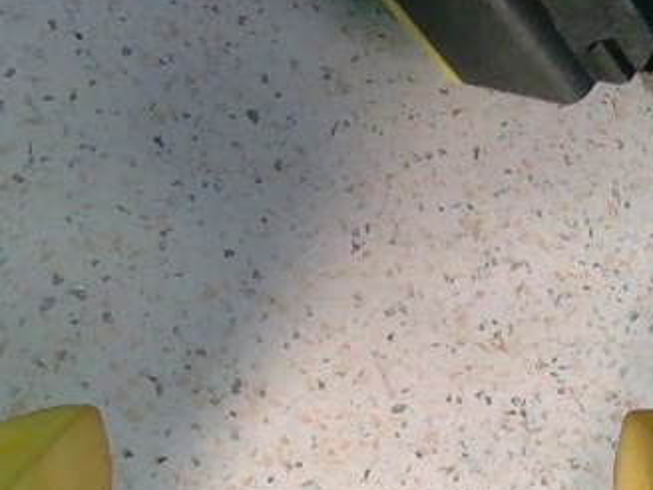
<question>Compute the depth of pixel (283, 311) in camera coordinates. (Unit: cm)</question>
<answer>21.6</answer>
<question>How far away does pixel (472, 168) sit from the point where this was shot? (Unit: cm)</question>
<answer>24.3</answer>
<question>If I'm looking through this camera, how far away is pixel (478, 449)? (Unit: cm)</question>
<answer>23.2</answer>
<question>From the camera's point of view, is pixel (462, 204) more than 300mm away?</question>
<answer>No.</answer>
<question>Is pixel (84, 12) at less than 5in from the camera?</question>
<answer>No.</answer>
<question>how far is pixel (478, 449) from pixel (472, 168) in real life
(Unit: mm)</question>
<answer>84</answer>
